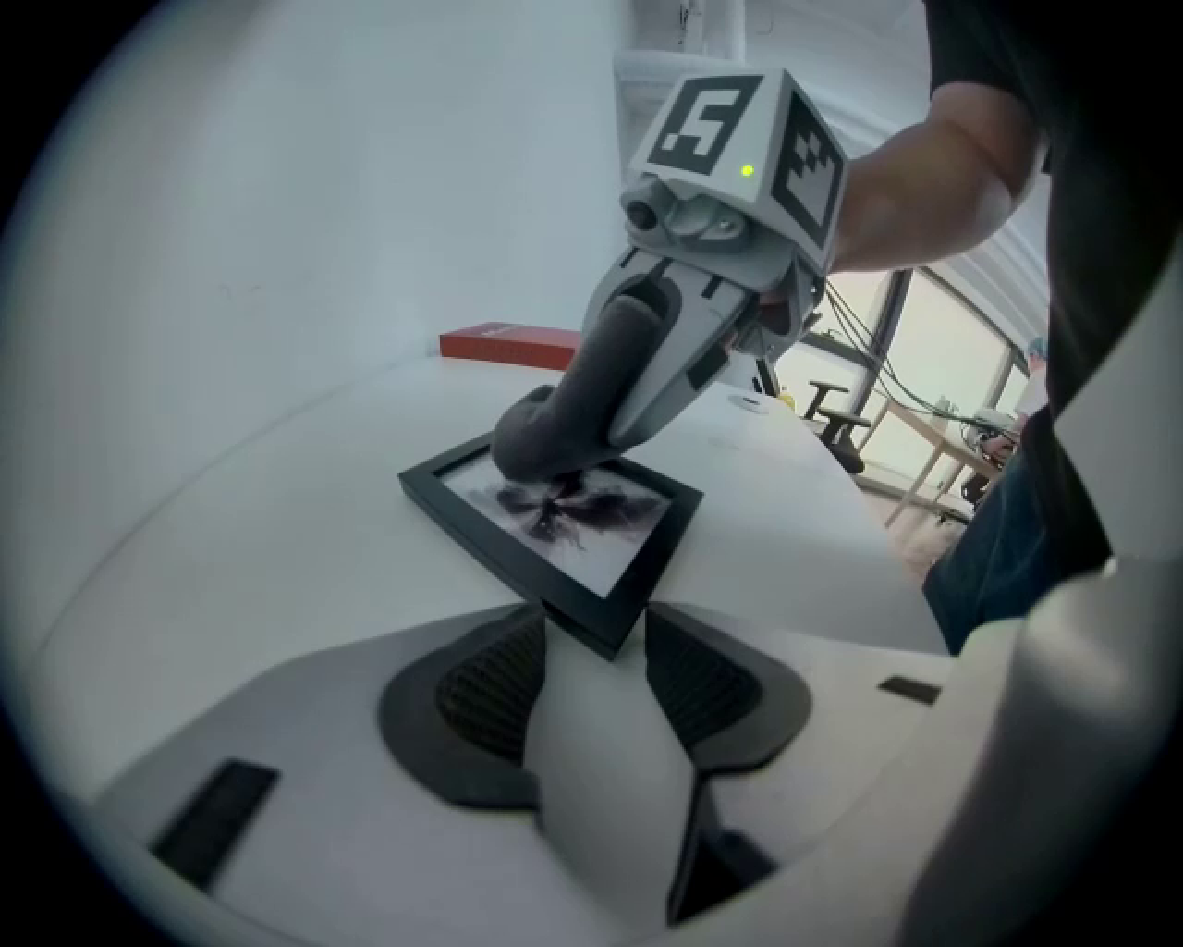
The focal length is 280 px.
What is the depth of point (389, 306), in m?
0.31
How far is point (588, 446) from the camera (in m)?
0.15
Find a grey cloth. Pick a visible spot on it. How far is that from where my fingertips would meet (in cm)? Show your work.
Where the fingertips would meet: pixel (613, 598), depth ~ 11.0 cm
Grey cloth: pixel (551, 435), depth ~ 13.9 cm
Ahead = object depth - fingertip depth = 13.9 - 11.0 = 2.9 cm
Right of the fingertips ~ -3.0 cm
Down from the fingertips ~ -7.1 cm
Distance = sqrt(ahead**2 + right**2 + down**2) = sqrt(2.9**2 + (-3.0)**2 + (-7.1)**2) = 8.2 cm
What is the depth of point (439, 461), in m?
0.17
